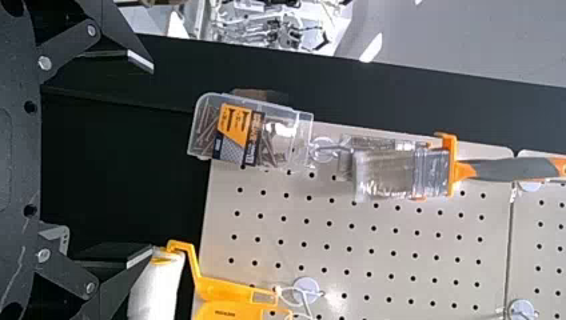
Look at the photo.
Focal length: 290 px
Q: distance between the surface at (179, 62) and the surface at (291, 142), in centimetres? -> They're about 20.7 cm apart.
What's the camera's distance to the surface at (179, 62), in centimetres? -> That's 38.6 cm.
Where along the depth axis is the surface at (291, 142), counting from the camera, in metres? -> 0.295 m or so.
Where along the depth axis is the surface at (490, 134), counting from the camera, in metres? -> It's roughly 0.413 m from the lens.
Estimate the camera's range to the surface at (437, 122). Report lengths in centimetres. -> That's 40.8 cm.
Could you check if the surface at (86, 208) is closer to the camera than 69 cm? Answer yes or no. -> yes
